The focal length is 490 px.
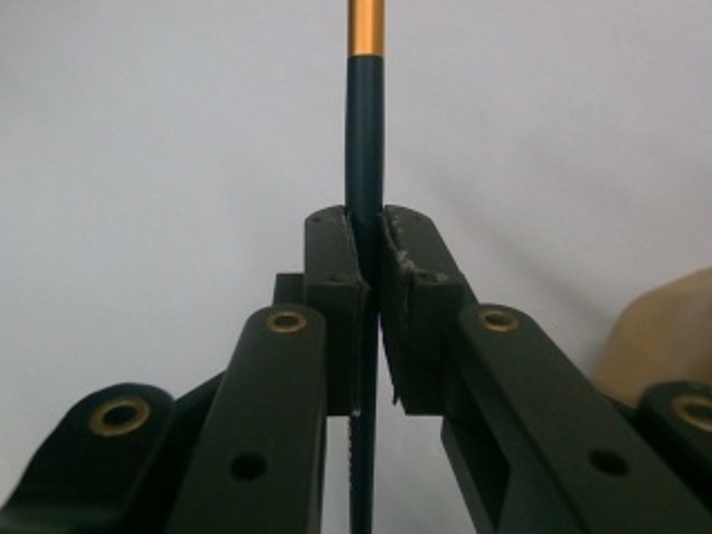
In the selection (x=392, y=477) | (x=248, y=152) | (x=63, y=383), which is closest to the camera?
(x=392, y=477)

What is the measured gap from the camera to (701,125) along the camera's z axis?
185 millimetres

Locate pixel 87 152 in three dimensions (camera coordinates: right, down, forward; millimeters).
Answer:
(-121, -52, 213)

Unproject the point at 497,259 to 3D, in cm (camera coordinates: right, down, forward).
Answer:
(4.9, -0.3, 17.1)

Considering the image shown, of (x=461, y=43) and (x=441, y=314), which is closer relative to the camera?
(x=441, y=314)

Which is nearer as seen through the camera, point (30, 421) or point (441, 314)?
point (441, 314)

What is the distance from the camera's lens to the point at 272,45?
0.752 ft

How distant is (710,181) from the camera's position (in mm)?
175

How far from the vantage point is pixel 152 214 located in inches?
7.66

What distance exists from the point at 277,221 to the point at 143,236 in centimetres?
5.5

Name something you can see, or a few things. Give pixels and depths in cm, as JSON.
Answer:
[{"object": "brush", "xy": [366, 101], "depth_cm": 8.9}]

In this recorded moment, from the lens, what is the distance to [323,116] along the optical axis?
0.207 m

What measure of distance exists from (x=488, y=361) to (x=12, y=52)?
0.300m

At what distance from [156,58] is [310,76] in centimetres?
8.1

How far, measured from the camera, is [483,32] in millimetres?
218

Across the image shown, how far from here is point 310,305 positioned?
0.248ft

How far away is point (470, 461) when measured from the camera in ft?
0.237

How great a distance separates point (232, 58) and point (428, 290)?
19.7cm
